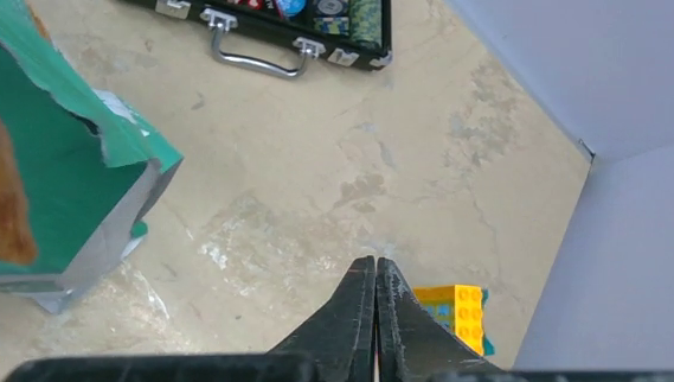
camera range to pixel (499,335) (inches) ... 24.4
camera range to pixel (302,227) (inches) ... 21.2
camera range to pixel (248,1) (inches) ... 21.8
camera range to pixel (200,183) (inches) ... 19.8
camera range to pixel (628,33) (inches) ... 25.2
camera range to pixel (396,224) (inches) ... 23.3
